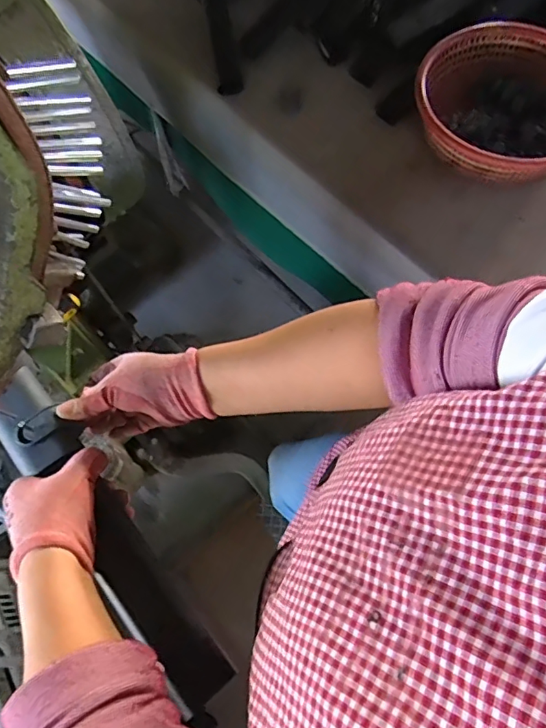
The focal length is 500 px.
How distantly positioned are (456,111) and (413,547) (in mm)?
894

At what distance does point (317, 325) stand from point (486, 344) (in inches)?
5.37

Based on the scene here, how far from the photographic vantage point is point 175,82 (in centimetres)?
103.8

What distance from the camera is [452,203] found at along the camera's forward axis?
846 mm

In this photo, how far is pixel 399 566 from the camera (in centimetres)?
23.0

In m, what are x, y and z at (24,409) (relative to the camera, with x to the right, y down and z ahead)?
(-0.225, 0.042, 0.471)

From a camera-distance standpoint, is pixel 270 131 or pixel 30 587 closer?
pixel 30 587

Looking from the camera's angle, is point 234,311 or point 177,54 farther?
point 234,311

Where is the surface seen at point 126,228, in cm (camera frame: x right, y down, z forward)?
(-47.4, -44.1, 168.5)

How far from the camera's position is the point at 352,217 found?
859 mm

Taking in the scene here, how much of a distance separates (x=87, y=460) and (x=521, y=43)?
3.192 feet

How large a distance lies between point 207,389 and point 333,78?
766 millimetres

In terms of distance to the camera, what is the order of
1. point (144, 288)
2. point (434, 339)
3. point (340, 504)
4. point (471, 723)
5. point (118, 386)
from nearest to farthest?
point (471, 723) → point (340, 504) → point (434, 339) → point (118, 386) → point (144, 288)

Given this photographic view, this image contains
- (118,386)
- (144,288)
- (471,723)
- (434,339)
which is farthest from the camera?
(144,288)

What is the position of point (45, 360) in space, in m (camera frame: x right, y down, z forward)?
(-0.303, -0.003, 0.689)

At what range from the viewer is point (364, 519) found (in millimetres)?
259

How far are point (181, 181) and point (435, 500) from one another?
149.3 cm

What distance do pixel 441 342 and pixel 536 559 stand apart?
0.553ft

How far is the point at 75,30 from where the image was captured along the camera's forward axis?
4.235 feet

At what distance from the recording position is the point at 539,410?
0.708ft

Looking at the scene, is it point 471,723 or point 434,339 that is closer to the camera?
point 471,723

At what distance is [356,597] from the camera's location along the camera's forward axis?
240mm

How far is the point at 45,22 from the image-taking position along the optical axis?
534mm
